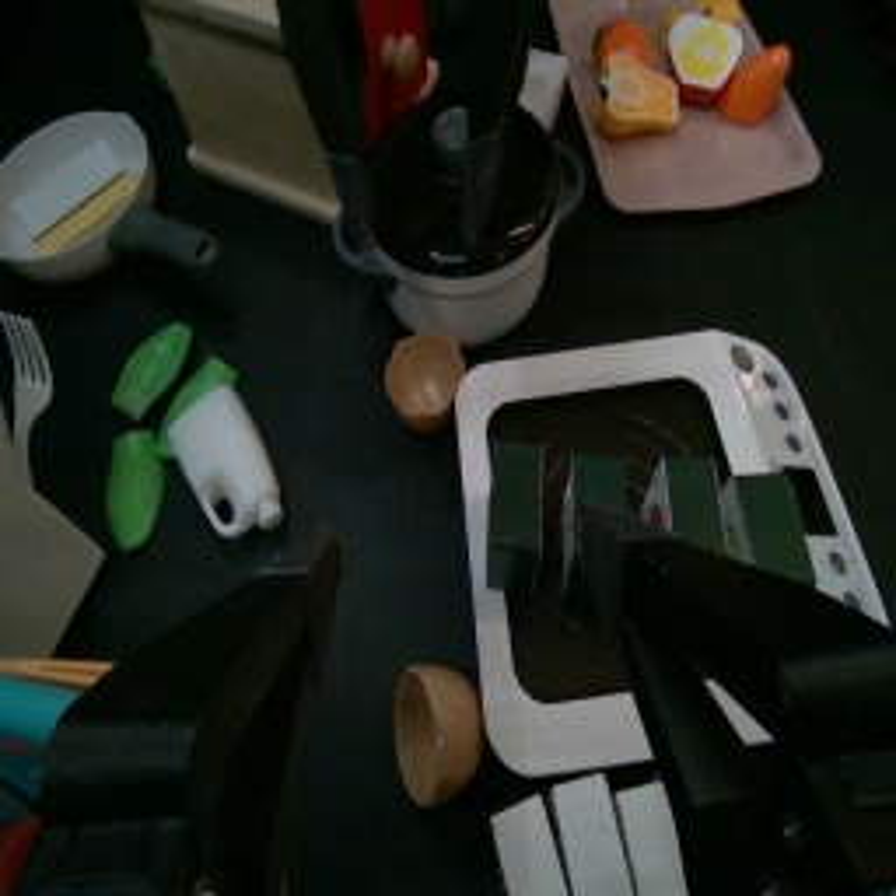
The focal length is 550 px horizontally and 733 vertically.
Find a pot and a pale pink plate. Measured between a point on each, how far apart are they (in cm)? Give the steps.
Pot: at (131, 229), depth ~ 34.2 cm
Pale pink plate: at (708, 162), depth ~ 36.7 cm
Gap across the image ~ 37.7 cm
Depth gap = 36.7 - 34.2 = 2.5 cm
Distance = sqrt(gap across the image**2 + depth gap**2) = sqrt(37.7**2 + 2.5**2) = 37.8 cm
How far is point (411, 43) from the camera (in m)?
0.369
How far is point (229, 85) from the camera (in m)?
0.343
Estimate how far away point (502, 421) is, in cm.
27.5
